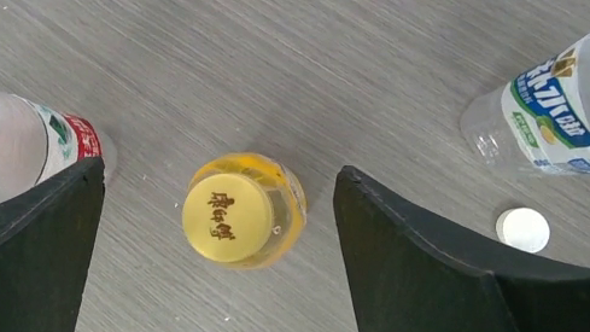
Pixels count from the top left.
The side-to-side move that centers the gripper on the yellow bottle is 1.0 centimetres to the right.
